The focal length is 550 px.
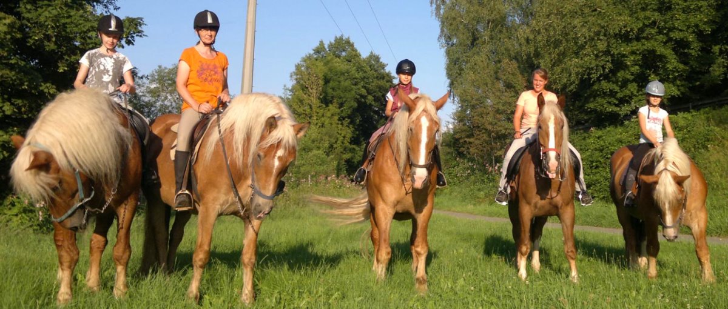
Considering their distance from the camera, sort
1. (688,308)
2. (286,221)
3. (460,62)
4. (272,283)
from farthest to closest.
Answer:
(460,62) > (286,221) > (272,283) > (688,308)

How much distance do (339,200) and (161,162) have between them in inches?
131

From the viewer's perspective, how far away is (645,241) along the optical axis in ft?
27.3

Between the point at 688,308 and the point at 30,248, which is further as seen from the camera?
the point at 30,248

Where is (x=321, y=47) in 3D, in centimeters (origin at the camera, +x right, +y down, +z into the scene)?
(-510, -1296, 6619)

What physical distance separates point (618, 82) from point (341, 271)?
2209 centimetres

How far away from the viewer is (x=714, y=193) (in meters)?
15.7

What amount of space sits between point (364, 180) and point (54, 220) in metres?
3.98

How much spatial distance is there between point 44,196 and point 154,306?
131cm

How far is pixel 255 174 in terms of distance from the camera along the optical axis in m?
5.29

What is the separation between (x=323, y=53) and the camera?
66125 mm

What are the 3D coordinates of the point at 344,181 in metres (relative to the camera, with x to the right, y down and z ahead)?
(-0.83, 1.13, 22.89)

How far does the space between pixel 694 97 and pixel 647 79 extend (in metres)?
2.05

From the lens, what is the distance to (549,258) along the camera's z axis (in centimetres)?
904

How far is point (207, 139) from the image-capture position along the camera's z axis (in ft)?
19.3

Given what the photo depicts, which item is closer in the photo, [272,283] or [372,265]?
[272,283]

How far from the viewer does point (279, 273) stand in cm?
630

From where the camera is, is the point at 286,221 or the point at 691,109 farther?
the point at 691,109

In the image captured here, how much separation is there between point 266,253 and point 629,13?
21.5 meters

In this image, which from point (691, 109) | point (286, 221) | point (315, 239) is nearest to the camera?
point (315, 239)

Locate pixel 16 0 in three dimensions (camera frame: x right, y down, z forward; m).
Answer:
(-9.81, -4.35, 15.42)

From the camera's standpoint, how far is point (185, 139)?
5.91 metres

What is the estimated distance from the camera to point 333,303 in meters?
5.27
